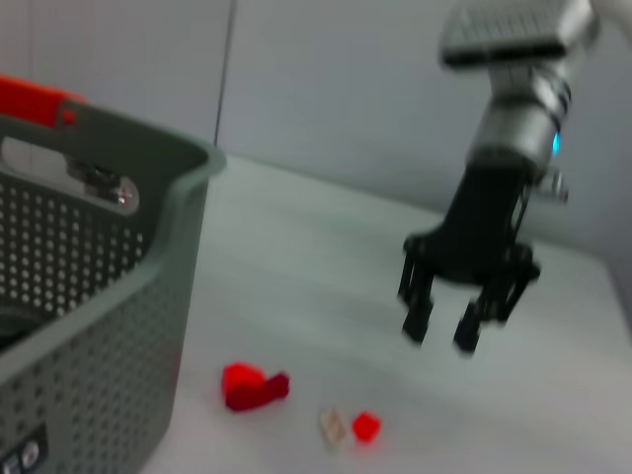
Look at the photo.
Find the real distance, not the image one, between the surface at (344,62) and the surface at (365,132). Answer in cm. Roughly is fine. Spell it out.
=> Ten centimetres.
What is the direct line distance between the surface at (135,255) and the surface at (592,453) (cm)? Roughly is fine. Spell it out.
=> Thirty-seven centimetres.
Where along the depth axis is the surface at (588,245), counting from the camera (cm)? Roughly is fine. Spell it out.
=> Eighty-five centimetres.
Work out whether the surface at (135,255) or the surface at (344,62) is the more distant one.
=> The surface at (344,62).
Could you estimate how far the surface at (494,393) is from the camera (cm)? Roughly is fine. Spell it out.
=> Fifty centimetres.
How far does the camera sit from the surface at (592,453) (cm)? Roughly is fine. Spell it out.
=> Forty-six centimetres.
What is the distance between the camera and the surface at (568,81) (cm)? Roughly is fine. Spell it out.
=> Forty-four centimetres.
